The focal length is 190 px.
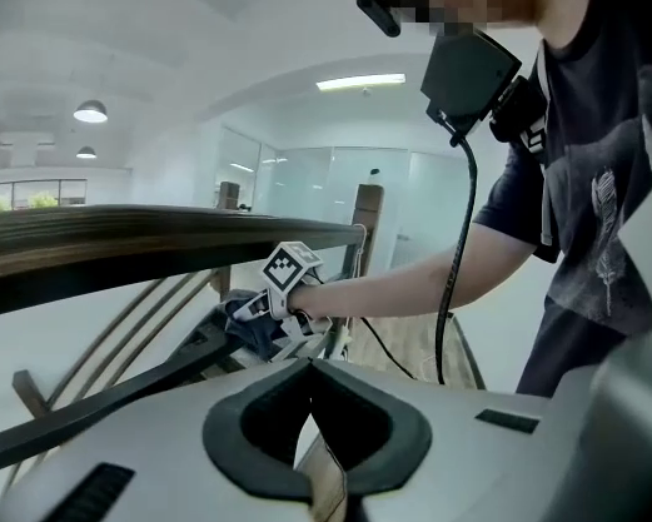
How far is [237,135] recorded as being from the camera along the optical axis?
2604 mm

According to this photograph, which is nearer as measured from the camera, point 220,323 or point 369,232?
point 369,232

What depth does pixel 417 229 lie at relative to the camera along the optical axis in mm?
2747

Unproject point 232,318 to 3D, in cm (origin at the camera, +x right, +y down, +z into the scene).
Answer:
(-18.2, 11.3, 33.1)

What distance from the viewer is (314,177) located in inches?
125.62

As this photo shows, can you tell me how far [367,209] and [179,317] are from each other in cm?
183.2

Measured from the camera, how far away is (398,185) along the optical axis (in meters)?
2.72

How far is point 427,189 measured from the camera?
102.15 inches

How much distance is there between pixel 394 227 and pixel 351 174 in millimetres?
1098

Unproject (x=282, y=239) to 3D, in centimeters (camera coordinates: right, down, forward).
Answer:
(-8.4, -4.2, 35.8)

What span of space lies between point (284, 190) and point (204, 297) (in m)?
2.52

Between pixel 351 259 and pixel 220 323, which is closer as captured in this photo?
pixel 351 259

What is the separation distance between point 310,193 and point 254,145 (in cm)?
136.3

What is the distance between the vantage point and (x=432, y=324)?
2381 millimetres

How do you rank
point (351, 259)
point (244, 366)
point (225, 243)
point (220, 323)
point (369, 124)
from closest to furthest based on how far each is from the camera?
point (225, 243) → point (351, 259) → point (244, 366) → point (220, 323) → point (369, 124)

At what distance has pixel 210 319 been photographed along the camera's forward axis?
1.71 metres

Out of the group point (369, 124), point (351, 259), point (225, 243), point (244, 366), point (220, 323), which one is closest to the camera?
point (225, 243)

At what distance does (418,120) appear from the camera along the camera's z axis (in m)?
2.36

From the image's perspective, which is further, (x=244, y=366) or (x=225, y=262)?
(x=244, y=366)

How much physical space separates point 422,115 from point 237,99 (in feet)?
8.32

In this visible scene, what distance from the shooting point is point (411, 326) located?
2284 mm

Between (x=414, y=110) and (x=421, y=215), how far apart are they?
161.6 centimetres

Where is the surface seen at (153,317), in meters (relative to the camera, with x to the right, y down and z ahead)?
(-1.453, 0.473, 1.188)
